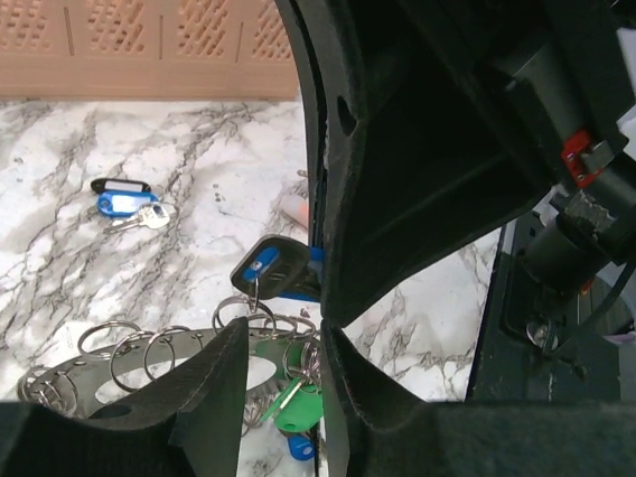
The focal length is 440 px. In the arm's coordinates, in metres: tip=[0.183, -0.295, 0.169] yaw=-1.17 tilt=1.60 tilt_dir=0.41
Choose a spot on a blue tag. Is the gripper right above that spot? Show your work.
Blue tag: pixel (114, 204)
Where the gripper would land: (284, 329)
Error right in the picture ≈ -0.120 m
Error up in the picture ≈ 0.195 m
Picture right, in the arm's axes = (cos(yaw), sin(yaw)) = (cos(-1.17), sin(-1.17)) = (0.390, -0.921)
Picture up, in the arm's axes = (-sin(yaw), cos(yaw)) = (0.921, 0.390)
Move = error right × picture right + error up × picture up = -0.120 × (0.390, -0.921) + 0.195 × (0.921, 0.390) = (0.133, 0.187) m
Goal = tip + move = (0.183, -0.295) + (0.133, 0.187) = (0.316, -0.108) m
Distance to move = √(0.133² + 0.187²) = 0.229 m
Lined up (within 0.02 m)? 0.229 ≥ 0.02, so no
